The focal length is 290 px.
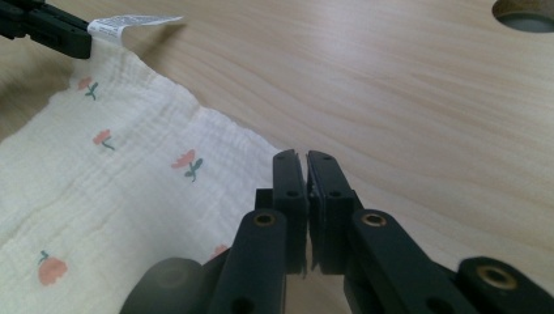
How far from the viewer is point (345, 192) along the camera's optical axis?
0.254 ft

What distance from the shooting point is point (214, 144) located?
0.613ft

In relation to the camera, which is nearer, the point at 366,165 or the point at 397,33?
the point at 366,165

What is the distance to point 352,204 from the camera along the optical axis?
7.5cm

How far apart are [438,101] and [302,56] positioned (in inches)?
3.96

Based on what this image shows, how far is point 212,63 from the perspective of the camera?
23.7 cm

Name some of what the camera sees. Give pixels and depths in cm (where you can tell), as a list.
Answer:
- label (131, 22)
- cloth (118, 177): 18.9 cm

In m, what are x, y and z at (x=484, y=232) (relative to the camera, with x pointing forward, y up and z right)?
(0.125, -0.033, 0.092)

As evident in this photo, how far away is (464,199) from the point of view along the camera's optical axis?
0.134m

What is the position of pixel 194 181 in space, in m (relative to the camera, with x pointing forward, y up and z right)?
(0.174, -0.015, -0.050)

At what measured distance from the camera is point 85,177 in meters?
0.196

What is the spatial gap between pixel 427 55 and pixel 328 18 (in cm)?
8.8

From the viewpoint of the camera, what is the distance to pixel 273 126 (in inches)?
7.26

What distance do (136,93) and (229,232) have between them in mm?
157

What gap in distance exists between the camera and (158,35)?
283 mm

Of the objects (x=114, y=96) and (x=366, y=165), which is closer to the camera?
(x=366, y=165)

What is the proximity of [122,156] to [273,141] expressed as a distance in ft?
0.360

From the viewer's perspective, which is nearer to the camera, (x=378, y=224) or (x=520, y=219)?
(x=378, y=224)
